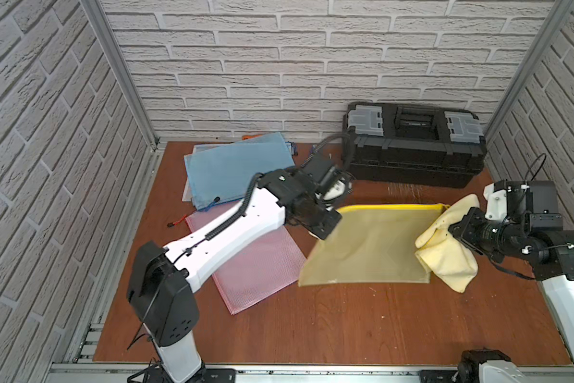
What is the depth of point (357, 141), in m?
0.998
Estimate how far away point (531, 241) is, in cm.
48.1
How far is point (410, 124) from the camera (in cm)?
104.4
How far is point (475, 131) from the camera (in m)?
1.042
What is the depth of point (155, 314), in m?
0.467
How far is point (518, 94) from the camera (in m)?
1.074
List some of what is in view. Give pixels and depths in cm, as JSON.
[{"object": "black plastic toolbox", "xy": [421, 144], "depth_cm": 99.0}]
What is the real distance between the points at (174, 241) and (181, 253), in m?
0.025
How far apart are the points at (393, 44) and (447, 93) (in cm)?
27.3
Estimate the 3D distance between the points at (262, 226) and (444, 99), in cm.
85.2
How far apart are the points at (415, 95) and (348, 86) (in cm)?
22.2
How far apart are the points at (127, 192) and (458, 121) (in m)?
1.047
